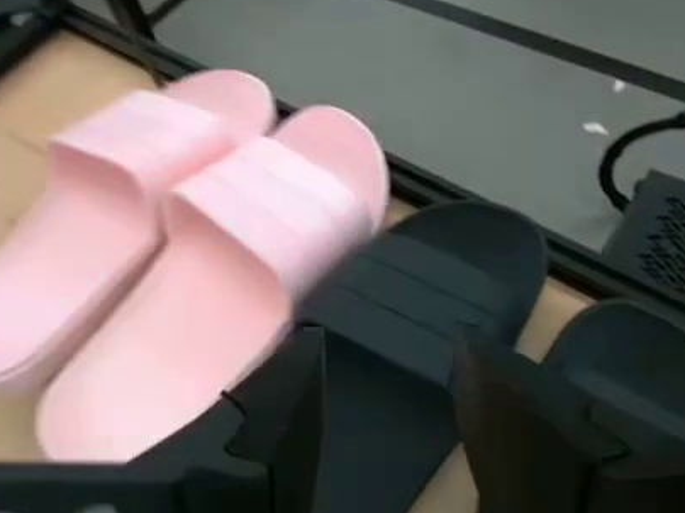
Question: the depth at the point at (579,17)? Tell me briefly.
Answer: About 1.64m.

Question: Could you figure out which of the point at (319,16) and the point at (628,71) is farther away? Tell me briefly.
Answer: The point at (319,16), by depth.

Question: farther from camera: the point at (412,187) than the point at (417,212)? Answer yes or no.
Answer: Yes.

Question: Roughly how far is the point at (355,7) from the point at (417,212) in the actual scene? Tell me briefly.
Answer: Close to 1.69m.

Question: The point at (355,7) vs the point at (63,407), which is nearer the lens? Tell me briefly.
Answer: The point at (63,407), by the look of it.

